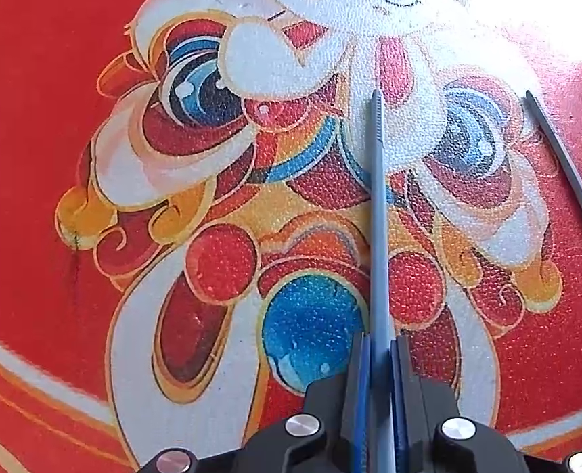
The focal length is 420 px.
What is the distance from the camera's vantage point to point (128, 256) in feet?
0.443

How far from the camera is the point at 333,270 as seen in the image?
13.9cm

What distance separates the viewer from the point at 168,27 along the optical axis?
17.7cm

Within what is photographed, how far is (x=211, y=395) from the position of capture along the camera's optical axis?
0.121m

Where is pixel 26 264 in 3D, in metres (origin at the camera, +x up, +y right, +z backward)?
(-0.009, -0.098, -0.130)

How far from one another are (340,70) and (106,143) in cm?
10.4

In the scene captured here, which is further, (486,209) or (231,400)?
(486,209)

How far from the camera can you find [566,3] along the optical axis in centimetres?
23.8

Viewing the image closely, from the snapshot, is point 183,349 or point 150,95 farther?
point 150,95

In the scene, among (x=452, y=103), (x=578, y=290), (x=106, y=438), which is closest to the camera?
(x=106, y=438)

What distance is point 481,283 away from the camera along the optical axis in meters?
0.142

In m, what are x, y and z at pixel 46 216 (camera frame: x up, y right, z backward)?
(0.007, -0.093, -0.138)

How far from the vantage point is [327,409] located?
3.52 inches

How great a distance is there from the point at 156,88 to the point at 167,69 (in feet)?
0.038

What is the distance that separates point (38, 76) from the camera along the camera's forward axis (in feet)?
0.531

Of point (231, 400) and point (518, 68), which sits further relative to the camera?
point (518, 68)

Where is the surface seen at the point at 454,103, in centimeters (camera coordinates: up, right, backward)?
(6.2, 7.3, -17.5)

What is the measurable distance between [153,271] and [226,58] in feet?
0.321

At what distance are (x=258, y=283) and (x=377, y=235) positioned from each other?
0.045m

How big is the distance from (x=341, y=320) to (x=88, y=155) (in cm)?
11.4

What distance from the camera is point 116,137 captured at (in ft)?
0.499

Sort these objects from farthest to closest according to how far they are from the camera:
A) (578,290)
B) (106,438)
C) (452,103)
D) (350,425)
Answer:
(452,103)
(578,290)
(106,438)
(350,425)

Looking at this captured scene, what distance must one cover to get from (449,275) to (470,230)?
0.022 m
